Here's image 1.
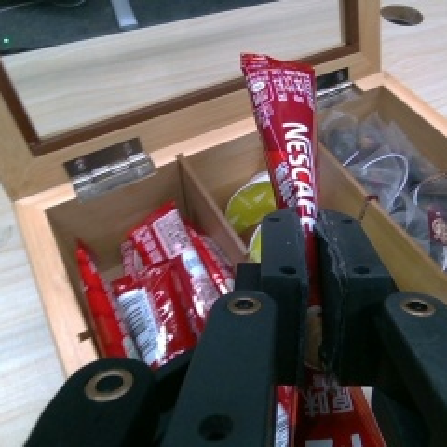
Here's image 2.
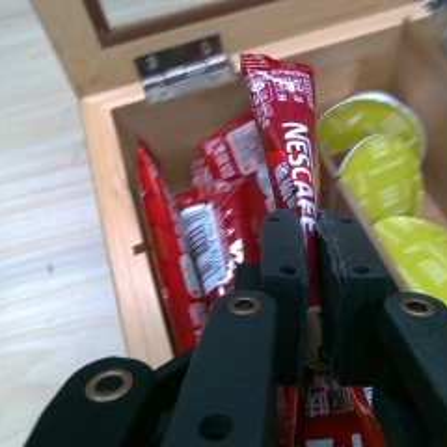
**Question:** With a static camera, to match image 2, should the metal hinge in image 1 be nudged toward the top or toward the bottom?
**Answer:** Toward the top

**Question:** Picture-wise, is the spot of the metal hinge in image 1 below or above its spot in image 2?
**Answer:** Below

